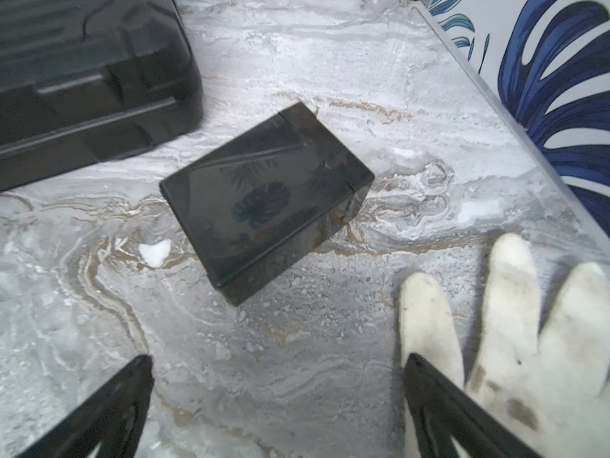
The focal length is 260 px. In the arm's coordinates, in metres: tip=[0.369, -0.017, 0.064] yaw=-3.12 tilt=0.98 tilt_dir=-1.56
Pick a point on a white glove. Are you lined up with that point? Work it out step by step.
White glove: pixel (519, 337)
Spot straight below the gripper: (280, 373)
Offset right in the image ≈ 0.133 m
Offset up in the image ≈ 0.017 m
Image right, in the arm's axes = (cos(yaw), sin(yaw)) = (cos(-3.12), sin(-3.12)) = (-1.000, -0.022)
Image up, in the arm's axes = (-sin(yaw), cos(yaw)) = (0.022, -1.000)
Move = offset right * image right + offset up * image up = 0.133 * (-1.000, -0.022) + 0.017 * (0.022, -1.000) = (-0.133, -0.020) m
Goal = tip + move = (0.369, -0.017) + (-0.133, -0.020) = (0.236, -0.037) m
Length of the move = sqrt((-0.133)^2 + (-0.020)^2) = 0.134 m
Lined up (within 0.02 m)? 0.134 >= 0.02, so no
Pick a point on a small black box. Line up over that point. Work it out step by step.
Small black box: pixel (265, 197)
Spot straight below the gripper: (280, 373)
Offset right in the image ≈ -0.008 m
Offset up in the image ≈ 0.079 m
Image right, in the arm's axes = (cos(yaw), sin(yaw)) = (cos(-3.12), sin(-3.12)) = (-1.000, -0.022)
Image up, in the arm's axes = (-sin(yaw), cos(yaw)) = (0.022, -1.000)
Move = offset right * image right + offset up * image up = -0.008 * (-1.000, -0.022) + 0.079 * (0.022, -1.000) = (0.010, -0.079) m
Goal = tip + move = (0.369, -0.017) + (0.010, -0.079) = (0.379, -0.096) m
Length of the move = sqrt(0.010^2 + (-0.079)^2) = 0.080 m
Lined up before moving (within 0.02 m)? 0.080 >= 0.02, so no
